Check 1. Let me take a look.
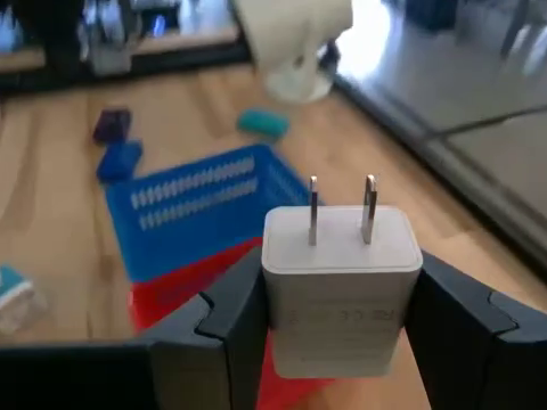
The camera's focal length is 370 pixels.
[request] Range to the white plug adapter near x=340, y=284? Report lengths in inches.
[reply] 3.4 in
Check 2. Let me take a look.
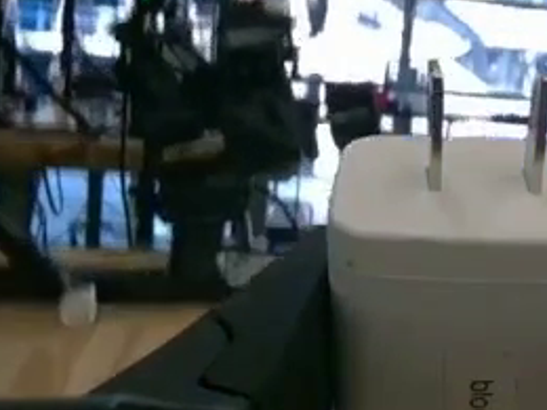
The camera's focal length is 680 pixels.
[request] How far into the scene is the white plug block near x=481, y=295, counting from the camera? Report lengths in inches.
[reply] 3.2 in
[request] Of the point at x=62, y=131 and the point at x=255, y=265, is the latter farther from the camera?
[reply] no
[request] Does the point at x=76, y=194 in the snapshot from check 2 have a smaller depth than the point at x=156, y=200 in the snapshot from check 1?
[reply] no
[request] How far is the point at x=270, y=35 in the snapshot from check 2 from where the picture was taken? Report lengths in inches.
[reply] 22.2 in
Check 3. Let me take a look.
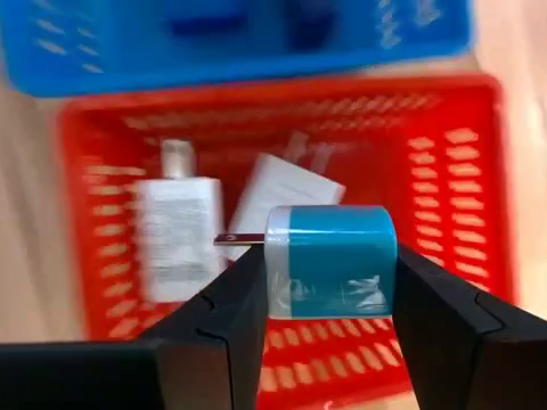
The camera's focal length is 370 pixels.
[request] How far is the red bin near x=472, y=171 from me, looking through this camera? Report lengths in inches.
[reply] 5.6 in
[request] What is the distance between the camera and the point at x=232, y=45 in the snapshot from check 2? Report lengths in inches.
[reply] 22.3 in
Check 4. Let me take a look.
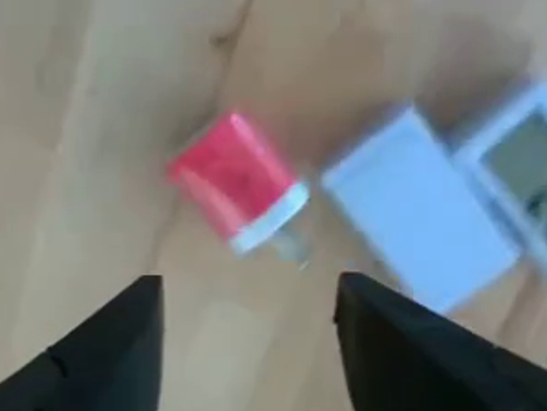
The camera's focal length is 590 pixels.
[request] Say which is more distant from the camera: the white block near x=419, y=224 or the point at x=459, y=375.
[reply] the white block near x=419, y=224
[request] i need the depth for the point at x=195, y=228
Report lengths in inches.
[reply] 8.0 in
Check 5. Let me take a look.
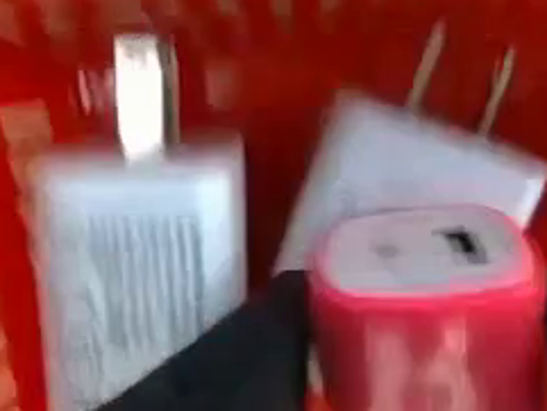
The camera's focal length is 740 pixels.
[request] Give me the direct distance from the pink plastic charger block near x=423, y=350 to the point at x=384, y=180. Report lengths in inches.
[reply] 1.3 in
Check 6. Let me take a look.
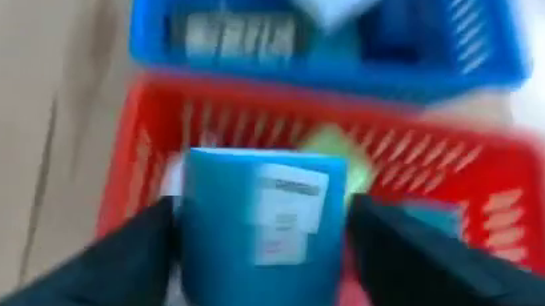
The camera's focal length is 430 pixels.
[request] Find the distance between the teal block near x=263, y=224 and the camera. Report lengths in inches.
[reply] 3.4 in
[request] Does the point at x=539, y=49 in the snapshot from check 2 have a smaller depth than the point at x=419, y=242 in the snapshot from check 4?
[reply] no
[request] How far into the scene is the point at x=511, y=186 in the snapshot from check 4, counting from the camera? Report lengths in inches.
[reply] 7.7 in
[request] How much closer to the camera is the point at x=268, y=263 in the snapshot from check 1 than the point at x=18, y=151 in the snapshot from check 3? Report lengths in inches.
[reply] 3.2 in
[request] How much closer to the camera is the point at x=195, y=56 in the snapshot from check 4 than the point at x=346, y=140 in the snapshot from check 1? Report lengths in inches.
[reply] 11.2 in
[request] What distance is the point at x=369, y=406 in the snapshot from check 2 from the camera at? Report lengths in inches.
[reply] 3.6 in
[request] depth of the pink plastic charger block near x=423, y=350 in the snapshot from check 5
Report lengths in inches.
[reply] 3.5 in
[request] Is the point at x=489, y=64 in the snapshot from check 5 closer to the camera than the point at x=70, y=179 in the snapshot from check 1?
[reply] yes
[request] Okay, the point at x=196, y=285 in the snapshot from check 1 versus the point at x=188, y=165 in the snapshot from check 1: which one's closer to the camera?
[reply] the point at x=196, y=285 in the snapshot from check 1
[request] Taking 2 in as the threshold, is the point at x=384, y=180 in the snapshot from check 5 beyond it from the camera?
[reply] yes
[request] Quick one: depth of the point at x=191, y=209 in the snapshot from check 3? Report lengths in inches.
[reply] 5.4 in
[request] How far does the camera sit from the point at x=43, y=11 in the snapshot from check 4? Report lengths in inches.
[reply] 7.1 in
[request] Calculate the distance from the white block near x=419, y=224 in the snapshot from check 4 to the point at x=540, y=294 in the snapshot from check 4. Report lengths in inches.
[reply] 2.4 in
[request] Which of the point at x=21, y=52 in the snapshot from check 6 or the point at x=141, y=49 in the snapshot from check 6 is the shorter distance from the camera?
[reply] the point at x=141, y=49 in the snapshot from check 6
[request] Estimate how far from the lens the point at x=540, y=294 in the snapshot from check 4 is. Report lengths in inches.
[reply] 8.7 in
